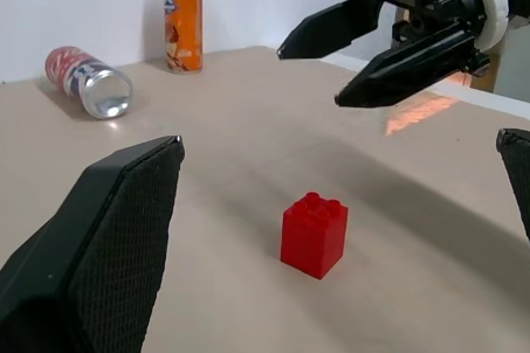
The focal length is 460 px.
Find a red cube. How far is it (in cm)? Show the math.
Location: (314, 234)
Edge pixels: (309, 274), (318, 194)
Apparent size = sqrt((318 - 309)^2 + (274 - 194)^2) = 81 px
True size ≈ 5.2 cm
Depth = focal length * true size / apparent size = 460 * 5.2 / 81 = 29.5 cm
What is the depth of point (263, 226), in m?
0.348
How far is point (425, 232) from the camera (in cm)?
35.9
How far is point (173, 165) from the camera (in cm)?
9.7
